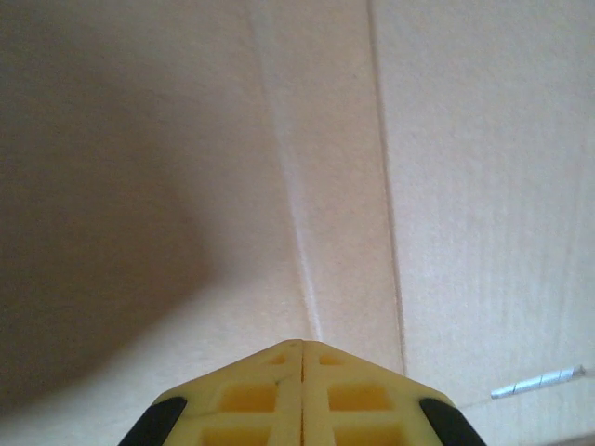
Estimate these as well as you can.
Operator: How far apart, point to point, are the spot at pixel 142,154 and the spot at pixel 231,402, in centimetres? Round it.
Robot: I'd say 6 centimetres.
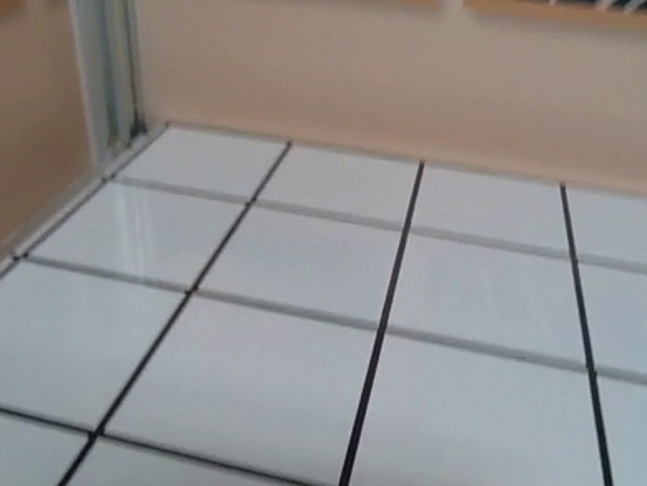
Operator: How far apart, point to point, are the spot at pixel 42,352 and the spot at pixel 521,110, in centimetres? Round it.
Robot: I'd say 37 centimetres.
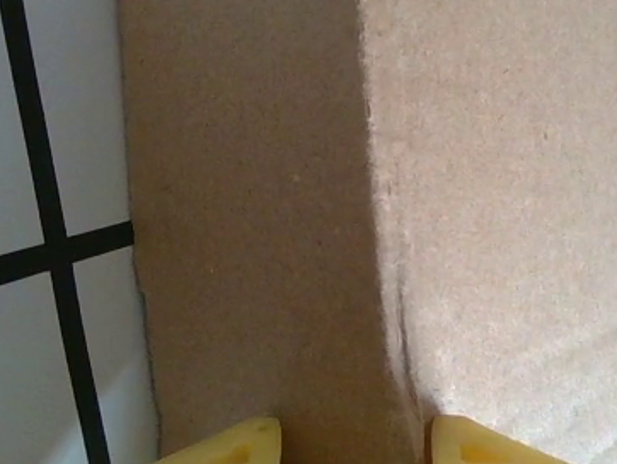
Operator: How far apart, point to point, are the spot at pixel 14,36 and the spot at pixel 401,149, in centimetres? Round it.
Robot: I'd say 6 centimetres.
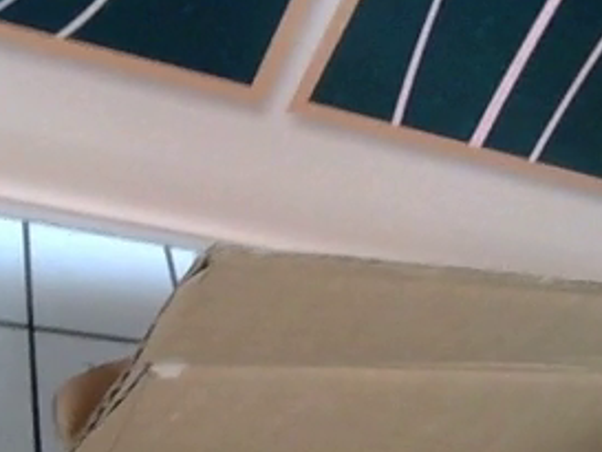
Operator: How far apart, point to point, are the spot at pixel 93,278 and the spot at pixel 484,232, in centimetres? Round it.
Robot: I'd say 34 centimetres.
